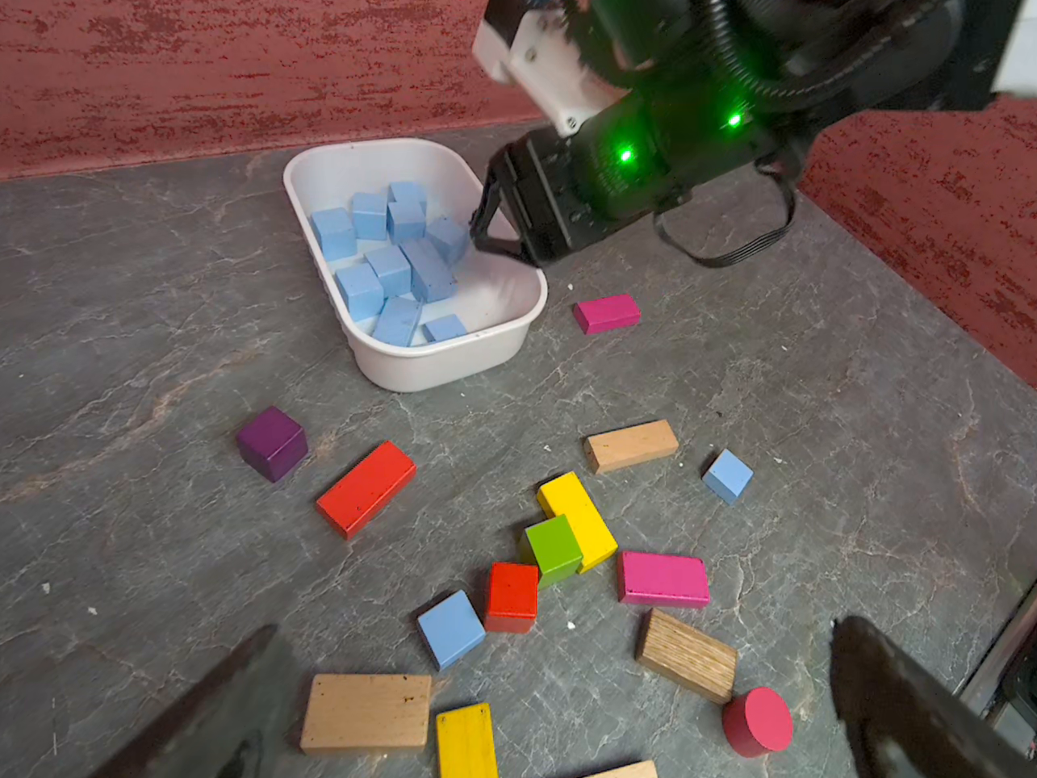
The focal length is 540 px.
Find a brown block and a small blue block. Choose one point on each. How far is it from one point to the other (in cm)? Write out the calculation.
Brown block: at (689, 657), depth ≈ 34.1 cm
Small blue block: at (452, 627), depth ≈ 32.0 cm
Offset across the image ≈ 14.7 cm
Depth offset = 34.1 - 32.0 = 2.1 cm
Distance = √(offset across the image² + depth offset²) = √(14.7² + 2.1²) = 14.8 cm
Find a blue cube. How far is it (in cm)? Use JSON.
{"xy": [334, 223], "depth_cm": 48.5}
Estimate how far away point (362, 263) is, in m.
0.504
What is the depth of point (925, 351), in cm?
63.0
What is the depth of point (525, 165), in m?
0.292
